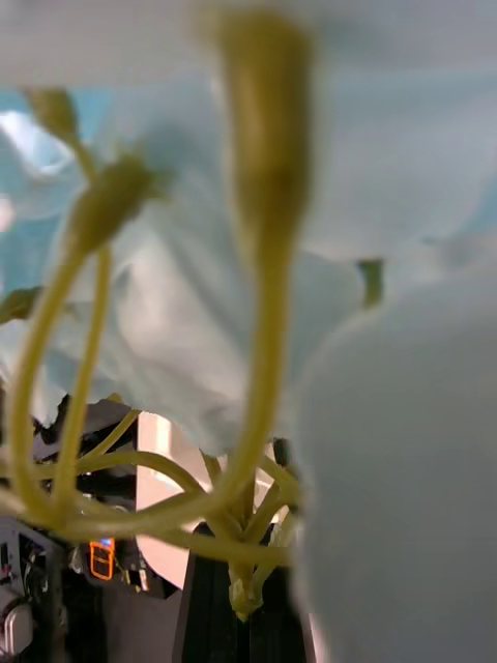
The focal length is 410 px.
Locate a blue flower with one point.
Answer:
[259, 311]

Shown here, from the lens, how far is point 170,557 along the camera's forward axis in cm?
51.2
